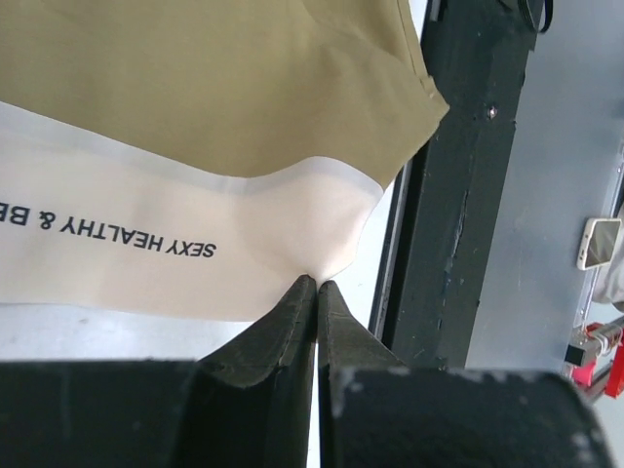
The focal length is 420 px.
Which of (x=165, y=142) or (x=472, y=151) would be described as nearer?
(x=165, y=142)

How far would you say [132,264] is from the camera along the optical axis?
192 mm

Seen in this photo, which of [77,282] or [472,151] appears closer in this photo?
[77,282]

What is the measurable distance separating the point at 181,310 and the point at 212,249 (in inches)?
1.37

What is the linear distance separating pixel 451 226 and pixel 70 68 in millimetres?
298

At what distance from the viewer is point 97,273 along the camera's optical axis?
184 mm

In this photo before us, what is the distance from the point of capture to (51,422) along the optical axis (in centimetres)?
3.1

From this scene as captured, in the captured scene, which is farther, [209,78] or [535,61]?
[535,61]

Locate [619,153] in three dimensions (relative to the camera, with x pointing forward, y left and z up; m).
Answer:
(0.645, -0.491, 0.129)

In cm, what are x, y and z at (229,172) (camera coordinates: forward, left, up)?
(20.8, 4.0, 3.0)

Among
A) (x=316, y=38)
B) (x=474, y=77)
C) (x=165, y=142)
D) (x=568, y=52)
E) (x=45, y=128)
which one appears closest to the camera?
(x=45, y=128)

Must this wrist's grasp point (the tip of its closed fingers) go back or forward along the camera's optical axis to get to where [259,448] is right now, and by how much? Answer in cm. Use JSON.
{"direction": "back", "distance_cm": 9.3}

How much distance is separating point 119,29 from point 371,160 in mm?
121

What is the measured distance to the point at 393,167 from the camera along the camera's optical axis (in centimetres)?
21.9

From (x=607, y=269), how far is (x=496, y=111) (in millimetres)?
737

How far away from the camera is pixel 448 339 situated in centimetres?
40.5

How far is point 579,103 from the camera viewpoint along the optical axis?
495 millimetres

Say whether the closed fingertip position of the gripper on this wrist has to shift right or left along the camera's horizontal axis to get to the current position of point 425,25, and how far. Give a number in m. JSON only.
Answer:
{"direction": "right", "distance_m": 0.078}

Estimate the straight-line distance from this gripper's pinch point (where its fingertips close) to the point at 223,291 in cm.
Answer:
8.7

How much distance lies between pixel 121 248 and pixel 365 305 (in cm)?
18.1

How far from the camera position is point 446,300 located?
0.383 meters

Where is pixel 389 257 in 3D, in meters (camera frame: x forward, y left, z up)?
(0.322, -0.060, -0.018)

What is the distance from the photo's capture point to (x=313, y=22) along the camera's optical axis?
220 mm

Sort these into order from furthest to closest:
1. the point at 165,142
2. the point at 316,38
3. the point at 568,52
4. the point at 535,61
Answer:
the point at 568,52, the point at 535,61, the point at 316,38, the point at 165,142

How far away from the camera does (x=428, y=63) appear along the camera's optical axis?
305 mm

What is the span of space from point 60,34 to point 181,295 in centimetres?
12.0

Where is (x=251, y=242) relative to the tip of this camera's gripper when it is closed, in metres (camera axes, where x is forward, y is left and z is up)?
(0.064, 0.032, 0.015)
